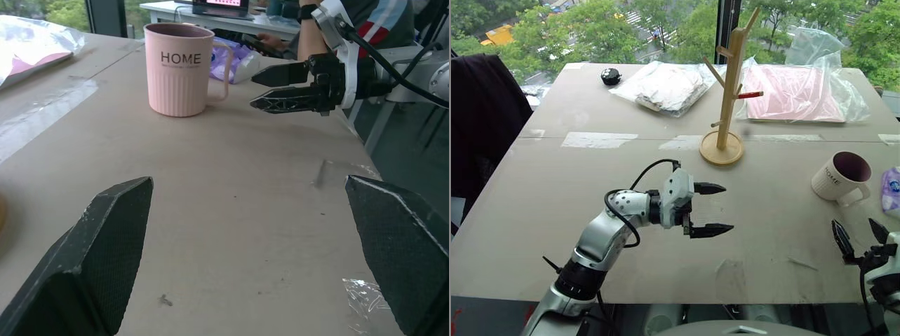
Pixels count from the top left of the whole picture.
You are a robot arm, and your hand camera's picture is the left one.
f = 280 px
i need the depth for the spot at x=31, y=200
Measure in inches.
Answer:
8.5 in
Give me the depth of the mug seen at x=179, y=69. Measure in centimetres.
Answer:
31.9 cm
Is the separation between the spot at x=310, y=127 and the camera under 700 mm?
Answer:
Yes
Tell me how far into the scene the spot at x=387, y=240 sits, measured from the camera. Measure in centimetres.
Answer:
7.7 cm
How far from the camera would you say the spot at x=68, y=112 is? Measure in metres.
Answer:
0.340 m
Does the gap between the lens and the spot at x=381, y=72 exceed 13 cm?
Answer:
Yes
